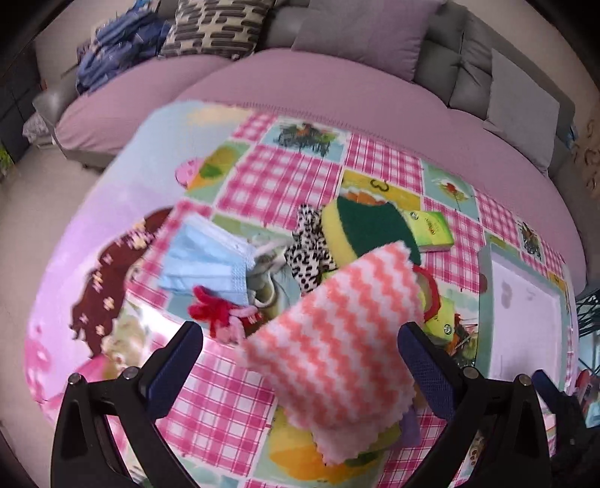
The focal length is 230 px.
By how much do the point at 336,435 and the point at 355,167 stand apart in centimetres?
30.7

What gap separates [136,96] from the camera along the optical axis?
1.364 feet

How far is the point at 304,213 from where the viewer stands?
0.725ft

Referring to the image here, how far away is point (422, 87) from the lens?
1.860 ft

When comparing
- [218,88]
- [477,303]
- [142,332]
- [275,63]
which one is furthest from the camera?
[275,63]

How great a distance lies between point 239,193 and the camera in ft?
0.823

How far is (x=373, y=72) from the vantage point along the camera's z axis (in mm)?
506

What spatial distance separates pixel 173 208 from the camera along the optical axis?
0.234 meters

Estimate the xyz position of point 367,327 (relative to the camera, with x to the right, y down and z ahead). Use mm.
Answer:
(45, 46, 143)

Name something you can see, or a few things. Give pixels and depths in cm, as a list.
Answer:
- leopard-print cloth (308, 255): 18.1 cm
- pink-and-white zigzag cloth (338, 344): 14.5 cm
- blue face mask (205, 258): 19.0 cm
- green-and-yellow sponge (369, 225): 18.9 cm

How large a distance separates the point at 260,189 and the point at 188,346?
20.4 cm

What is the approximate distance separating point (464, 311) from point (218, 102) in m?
0.545

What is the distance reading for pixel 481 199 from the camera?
30.9 centimetres

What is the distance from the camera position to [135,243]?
209 millimetres

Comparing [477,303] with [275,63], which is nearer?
[477,303]

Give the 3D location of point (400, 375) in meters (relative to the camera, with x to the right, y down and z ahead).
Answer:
(0.070, 0.080, 0.133)
